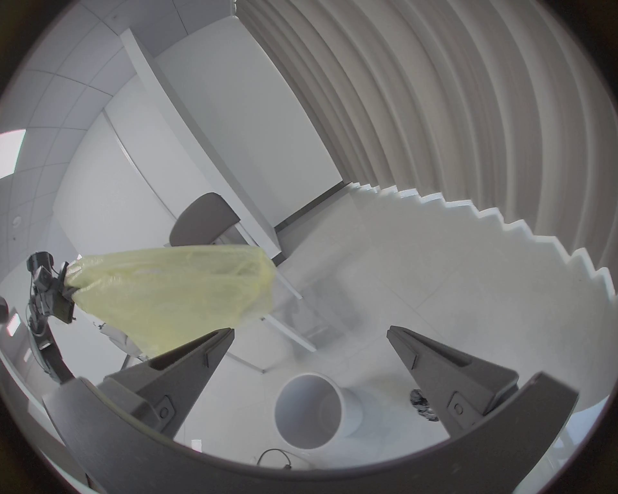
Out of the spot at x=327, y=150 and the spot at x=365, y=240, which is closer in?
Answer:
The spot at x=365, y=240.
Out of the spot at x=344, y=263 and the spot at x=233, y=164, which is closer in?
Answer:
The spot at x=344, y=263.
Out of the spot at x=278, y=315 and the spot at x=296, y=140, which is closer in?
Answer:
The spot at x=278, y=315.
